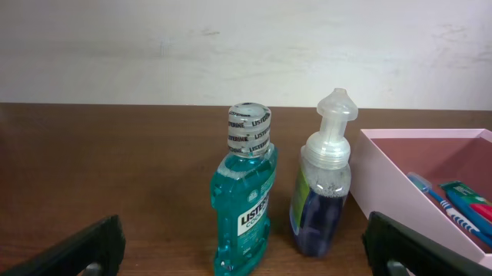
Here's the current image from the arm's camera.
[request] If the gripper moves 30 cm in the direction it points, is it still short of the toothbrush at x=465, y=222, or not?
[reply] No
[request] How big is the gap between the gripper tips and the teal mouthwash bottle at x=243, y=179? Answer in centimetres. Answer in a sentence.
[reply] The teal mouthwash bottle at x=243, y=179 lies roughly 8.6 cm from the fingertips.
[request] Tell me the sideways distance I'd have to cover to line up with the toothbrush at x=465, y=222. Answer in centimetres. Answer in a sentence.
[reply] Centering the tool tip on the toothbrush at x=465, y=222 calls for a sideways translation of 27.9 cm to the right.
